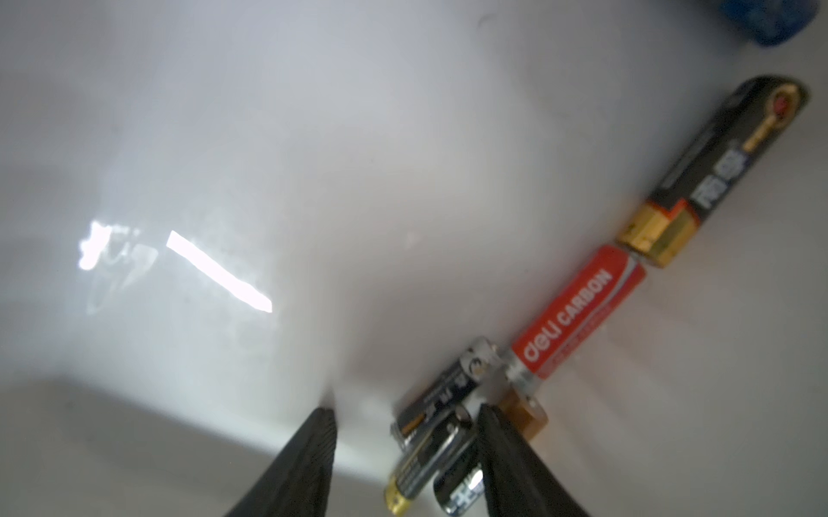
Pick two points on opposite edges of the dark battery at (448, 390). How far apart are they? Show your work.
Actual span ~ 4.4 cm
Endpoints: (397, 441), (495, 345)
Span in the image = sqrt((495 - 397)**2 + (441 - 345)**2) = 137 px
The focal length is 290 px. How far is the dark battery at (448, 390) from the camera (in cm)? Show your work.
Distance from the camera = focal length * actual span / span in the image = 290 * 4.4 / 137 = 9.3 cm
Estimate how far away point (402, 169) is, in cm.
7.0
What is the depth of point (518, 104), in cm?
7.0
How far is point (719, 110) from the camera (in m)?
0.079
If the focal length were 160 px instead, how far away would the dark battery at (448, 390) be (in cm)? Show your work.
Distance from the camera = focal length * actual span / span in the image = 160 * 4.4 / 137 = 5.1 cm
